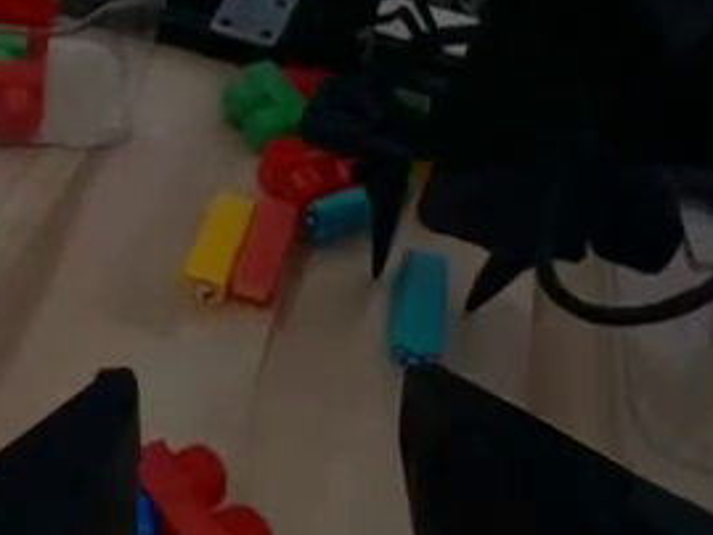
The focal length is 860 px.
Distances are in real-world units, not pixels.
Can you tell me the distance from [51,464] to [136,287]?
0.378 metres

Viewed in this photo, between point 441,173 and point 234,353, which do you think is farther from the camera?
point 234,353

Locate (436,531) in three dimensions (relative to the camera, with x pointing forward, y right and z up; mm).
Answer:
(97, 8, -29)

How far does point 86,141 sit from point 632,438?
13.79 inches

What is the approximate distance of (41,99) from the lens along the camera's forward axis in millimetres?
493

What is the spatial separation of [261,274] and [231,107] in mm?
151

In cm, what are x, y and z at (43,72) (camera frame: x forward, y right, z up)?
(49.0, -18.7, 11.7)

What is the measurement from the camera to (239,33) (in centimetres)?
61.4

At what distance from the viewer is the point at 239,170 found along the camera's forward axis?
53.5 cm

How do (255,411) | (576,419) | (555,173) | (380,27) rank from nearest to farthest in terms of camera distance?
(555,173) → (255,411) → (576,419) → (380,27)

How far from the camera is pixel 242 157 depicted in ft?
1.786

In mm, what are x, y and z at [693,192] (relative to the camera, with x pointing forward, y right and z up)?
(652, 231, 53)

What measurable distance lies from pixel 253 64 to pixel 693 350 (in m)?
0.339

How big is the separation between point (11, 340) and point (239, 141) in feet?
0.726

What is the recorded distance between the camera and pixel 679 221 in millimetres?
424

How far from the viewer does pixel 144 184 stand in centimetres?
50.2

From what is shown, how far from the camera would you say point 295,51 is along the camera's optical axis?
0.610 m

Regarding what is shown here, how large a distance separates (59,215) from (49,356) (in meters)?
0.101

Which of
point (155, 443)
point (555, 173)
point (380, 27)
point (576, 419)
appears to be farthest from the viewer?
point (380, 27)

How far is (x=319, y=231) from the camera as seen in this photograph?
0.499 metres

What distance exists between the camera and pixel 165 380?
0.404m

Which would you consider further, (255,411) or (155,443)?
(255,411)

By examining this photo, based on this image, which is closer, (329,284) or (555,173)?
(555,173)
